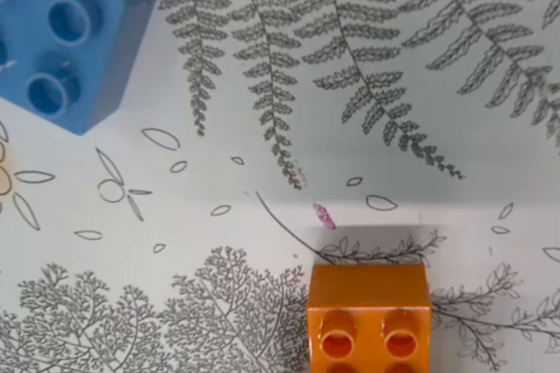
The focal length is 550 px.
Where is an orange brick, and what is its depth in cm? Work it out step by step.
Pixel: (367, 299)
Opposite edges: (308, 325), (430, 325)
Size in pixels = 430 - 308 = 122 px
True size ≈ 3.0 cm
Depth = focal length · true size / size in pixels = 550 · 3.0 / 122 = 13.5 cm
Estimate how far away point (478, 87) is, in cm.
13.7
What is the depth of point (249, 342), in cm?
16.7
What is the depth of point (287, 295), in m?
0.160
